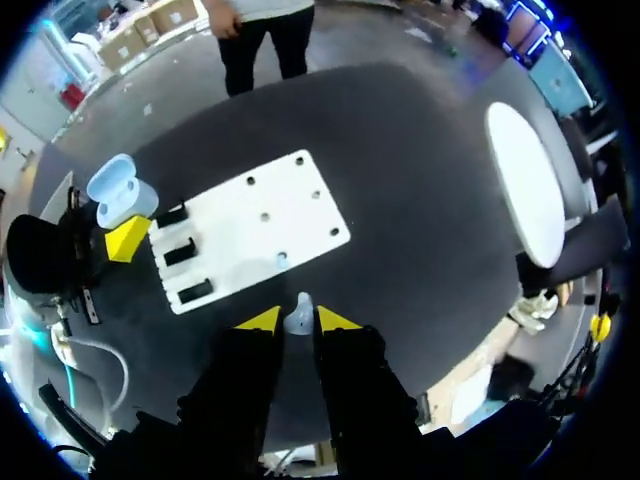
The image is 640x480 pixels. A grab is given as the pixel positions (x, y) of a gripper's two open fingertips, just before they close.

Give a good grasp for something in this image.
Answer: [[193, 278], [204, 304]]

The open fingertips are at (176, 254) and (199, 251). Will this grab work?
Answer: No

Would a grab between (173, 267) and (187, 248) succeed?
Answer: No

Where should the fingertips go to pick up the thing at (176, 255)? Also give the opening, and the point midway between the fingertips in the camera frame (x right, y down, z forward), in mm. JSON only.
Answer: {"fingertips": [[182, 241], [191, 267]], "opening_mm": 41, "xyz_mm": [-181, 31, 280]}

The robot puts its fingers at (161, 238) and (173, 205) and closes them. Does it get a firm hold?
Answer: Yes

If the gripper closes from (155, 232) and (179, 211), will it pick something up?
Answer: No

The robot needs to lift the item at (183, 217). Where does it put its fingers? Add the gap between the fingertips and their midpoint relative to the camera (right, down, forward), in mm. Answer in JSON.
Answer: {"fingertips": [[173, 207], [179, 229]], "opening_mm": 39, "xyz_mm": [-204, -23, 284]}

